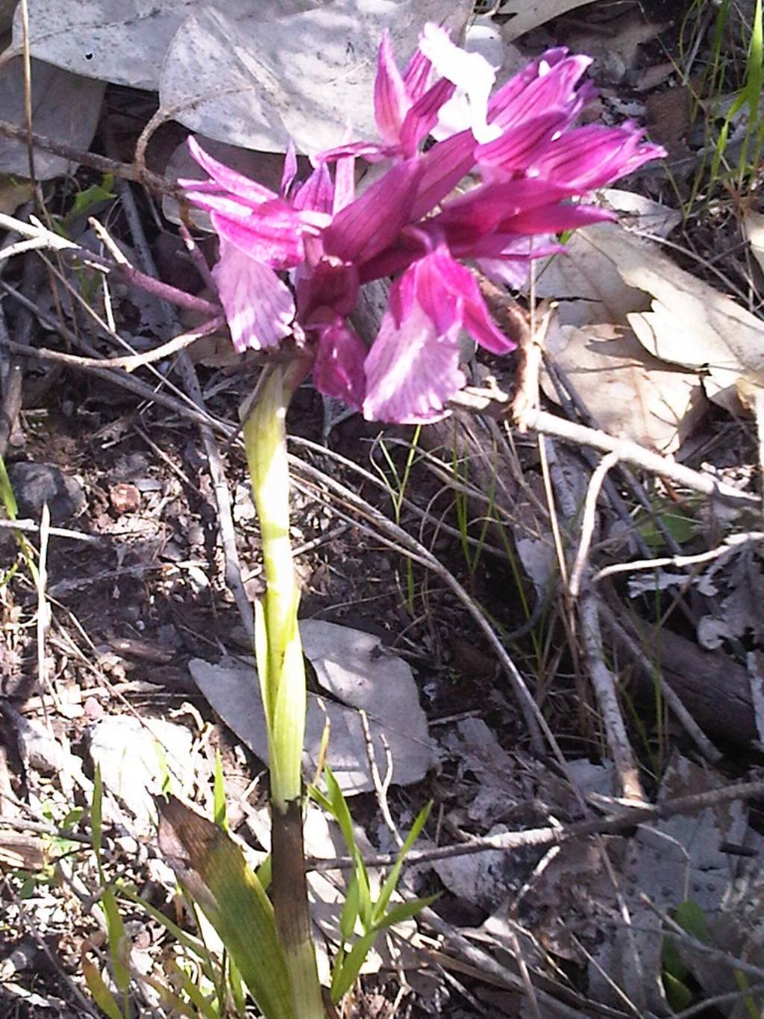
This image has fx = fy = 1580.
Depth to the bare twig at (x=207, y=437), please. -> Roughly 0.323 meters from the viewpoint.
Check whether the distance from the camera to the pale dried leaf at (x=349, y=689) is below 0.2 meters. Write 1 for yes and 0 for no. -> 0
